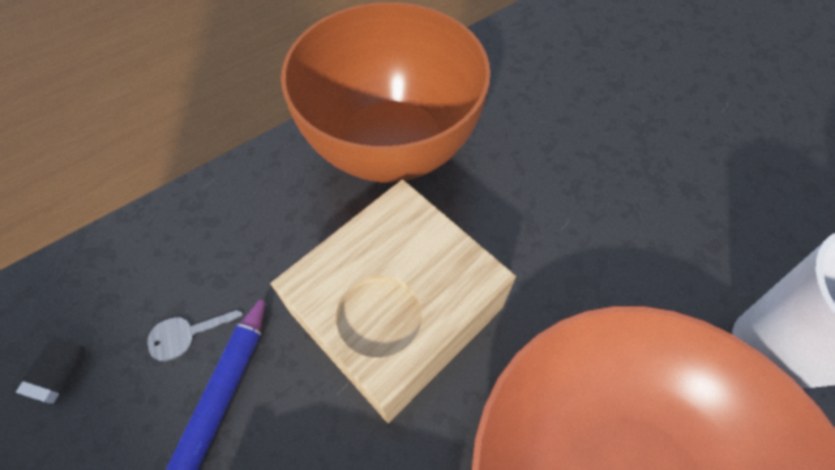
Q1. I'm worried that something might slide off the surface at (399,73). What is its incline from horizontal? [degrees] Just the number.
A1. 56

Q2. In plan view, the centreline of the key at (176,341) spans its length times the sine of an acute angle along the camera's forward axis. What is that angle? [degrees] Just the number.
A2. 21

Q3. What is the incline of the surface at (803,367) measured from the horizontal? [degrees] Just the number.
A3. 83

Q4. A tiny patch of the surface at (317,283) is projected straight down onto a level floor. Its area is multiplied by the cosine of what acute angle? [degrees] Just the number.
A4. 0

